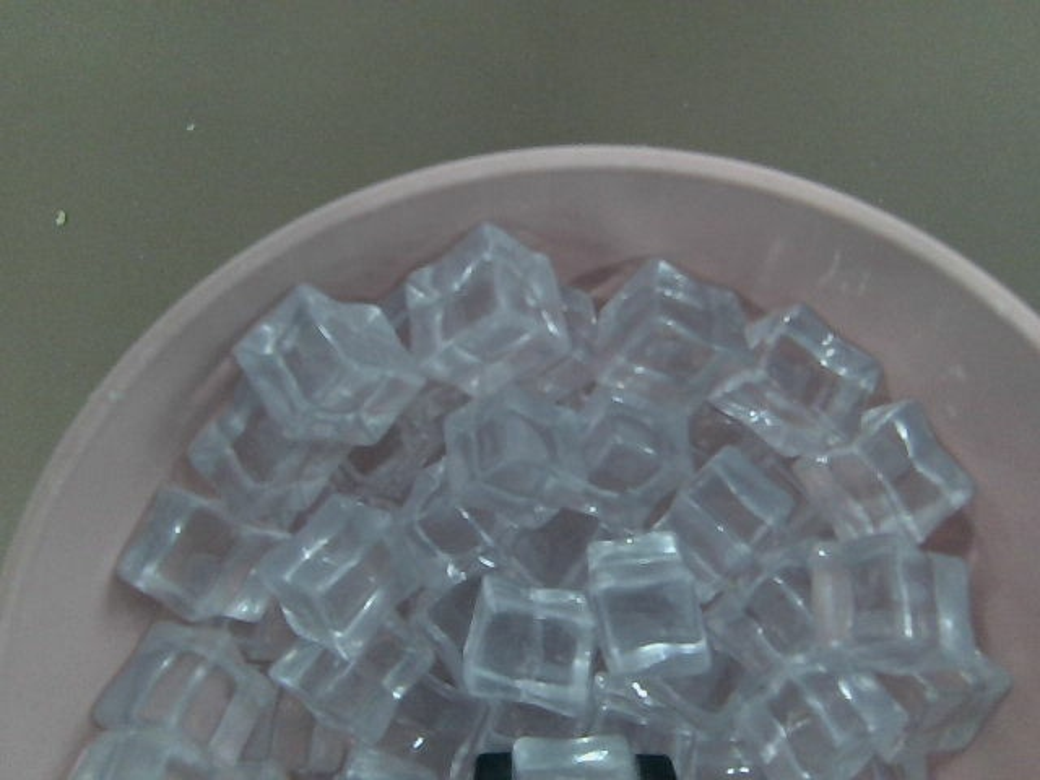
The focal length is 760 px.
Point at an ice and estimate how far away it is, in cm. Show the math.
Location: (327, 364)
Opposite edges: (273, 309), (386, 428)
Apparent size = √((386 − 273)² + (428 − 309)²) = 164 px
Real size ≈ 3.1 cm
Depth = focal length × real size ÷ apparent size = 760 × 3.1 ÷ 164 = 14.4 cm
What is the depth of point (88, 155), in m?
0.220
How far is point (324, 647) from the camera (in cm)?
16.3
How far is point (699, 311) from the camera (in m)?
0.155
